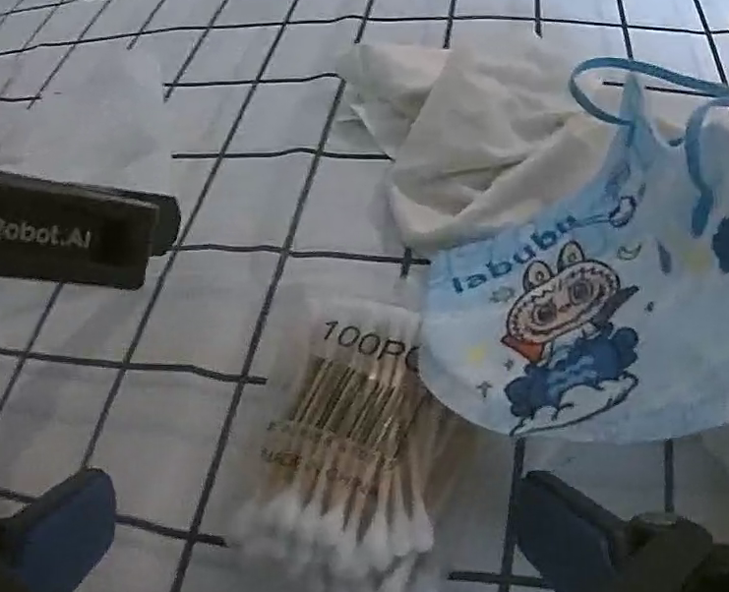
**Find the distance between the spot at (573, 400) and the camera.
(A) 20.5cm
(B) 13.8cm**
B

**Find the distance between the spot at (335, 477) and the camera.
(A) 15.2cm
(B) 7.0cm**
A

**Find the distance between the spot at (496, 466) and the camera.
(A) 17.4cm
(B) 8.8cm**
A

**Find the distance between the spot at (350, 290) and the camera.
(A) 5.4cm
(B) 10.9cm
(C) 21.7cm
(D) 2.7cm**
C

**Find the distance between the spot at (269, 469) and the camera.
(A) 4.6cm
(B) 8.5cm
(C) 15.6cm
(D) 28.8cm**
C

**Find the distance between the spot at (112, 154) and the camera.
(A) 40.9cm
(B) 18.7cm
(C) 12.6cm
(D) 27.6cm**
D

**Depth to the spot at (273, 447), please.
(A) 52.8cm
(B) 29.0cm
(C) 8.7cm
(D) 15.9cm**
D

